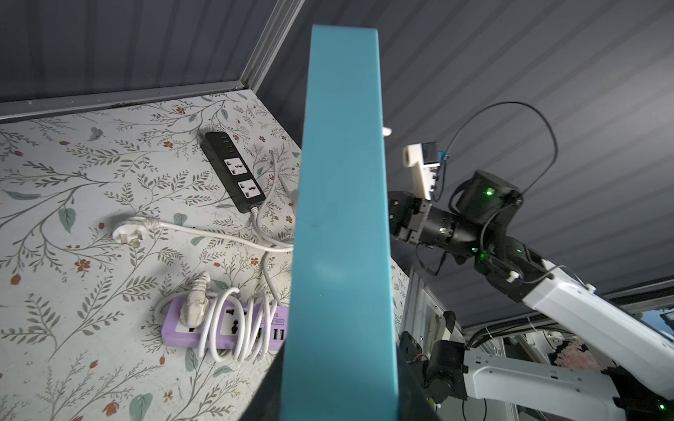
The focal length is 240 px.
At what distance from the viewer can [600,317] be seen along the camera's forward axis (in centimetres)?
31.1

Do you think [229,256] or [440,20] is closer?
[229,256]

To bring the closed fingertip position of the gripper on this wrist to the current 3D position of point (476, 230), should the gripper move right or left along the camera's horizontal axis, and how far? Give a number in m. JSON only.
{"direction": "right", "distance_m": 0.212}

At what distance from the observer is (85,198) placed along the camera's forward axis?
0.310 m

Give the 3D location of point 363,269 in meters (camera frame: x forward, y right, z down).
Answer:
(0.073, 0.008, 0.017)

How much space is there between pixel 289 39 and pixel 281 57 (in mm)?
46

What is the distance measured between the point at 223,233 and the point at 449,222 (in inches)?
14.73

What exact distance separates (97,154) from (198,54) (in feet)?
0.921

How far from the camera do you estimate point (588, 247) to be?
551 mm

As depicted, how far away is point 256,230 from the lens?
0.450 metres

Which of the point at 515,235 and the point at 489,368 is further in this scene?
the point at 515,235

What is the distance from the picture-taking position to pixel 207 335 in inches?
11.42

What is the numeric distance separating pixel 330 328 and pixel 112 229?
387mm

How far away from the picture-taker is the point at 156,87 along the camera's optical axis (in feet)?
1.574

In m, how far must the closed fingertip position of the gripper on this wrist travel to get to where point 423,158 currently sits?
0.315

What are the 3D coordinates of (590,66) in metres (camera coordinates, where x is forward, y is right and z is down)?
(0.424, 0.456, -0.242)

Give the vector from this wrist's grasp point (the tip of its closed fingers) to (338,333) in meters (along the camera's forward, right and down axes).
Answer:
(-0.028, 0.000, -0.017)

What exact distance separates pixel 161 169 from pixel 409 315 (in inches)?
25.52

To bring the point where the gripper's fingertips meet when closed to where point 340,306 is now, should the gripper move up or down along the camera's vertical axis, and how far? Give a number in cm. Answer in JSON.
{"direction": "up", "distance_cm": 2.4}

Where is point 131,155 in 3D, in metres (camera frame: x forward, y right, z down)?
(0.371, -0.324, -0.081)

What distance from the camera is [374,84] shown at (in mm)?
97

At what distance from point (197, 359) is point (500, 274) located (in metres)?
0.428

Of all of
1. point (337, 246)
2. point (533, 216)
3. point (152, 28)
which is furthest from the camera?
point (533, 216)

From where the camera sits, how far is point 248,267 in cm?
41.4

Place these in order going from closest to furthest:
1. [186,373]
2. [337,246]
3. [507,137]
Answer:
1. [337,246]
2. [186,373]
3. [507,137]

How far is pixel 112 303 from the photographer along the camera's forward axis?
0.281 metres

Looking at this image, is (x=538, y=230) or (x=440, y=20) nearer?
(x=440, y=20)
